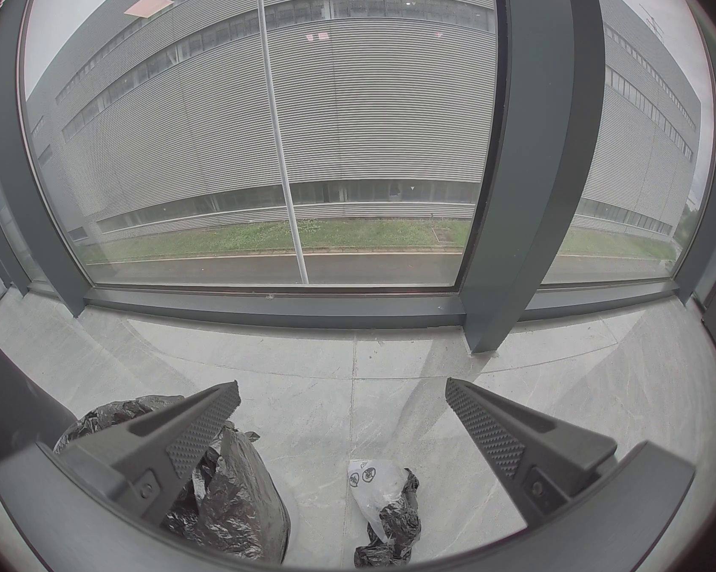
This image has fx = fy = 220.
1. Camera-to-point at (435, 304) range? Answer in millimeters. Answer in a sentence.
The point at (435, 304) appears at a camera distance of 513 millimeters.
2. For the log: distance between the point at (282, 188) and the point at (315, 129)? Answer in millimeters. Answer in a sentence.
Going straight from the point at (282, 188) to the point at (315, 129) covers 123 millimeters.
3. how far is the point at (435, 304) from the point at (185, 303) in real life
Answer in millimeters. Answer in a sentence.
The point at (185, 303) and the point at (435, 304) are 657 millimeters apart.
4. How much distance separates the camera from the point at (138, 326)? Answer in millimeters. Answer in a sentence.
The camera is separated from the point at (138, 326) by 483 millimeters.
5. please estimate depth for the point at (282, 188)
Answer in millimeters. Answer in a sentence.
The estimated depth of the point at (282, 188) from the camera is 372 millimeters.
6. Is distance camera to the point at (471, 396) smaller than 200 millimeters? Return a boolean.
true
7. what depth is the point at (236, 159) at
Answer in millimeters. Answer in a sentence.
In camera coordinates, the point at (236, 159) has a depth of 328 millimeters.
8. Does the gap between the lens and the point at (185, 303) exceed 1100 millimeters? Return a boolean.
false
